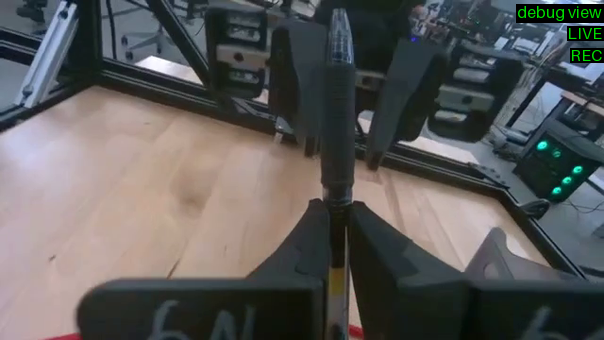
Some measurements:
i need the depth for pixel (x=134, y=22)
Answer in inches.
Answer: 119.4
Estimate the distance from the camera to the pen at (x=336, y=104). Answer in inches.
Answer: 3.8
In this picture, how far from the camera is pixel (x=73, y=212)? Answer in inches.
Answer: 10.9
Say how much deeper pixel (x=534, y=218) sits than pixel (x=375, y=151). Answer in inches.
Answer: 14.2
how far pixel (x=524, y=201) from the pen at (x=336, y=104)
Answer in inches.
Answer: 22.8
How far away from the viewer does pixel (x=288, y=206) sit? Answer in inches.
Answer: 14.7
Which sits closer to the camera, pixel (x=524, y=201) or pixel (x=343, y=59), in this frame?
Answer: pixel (x=343, y=59)
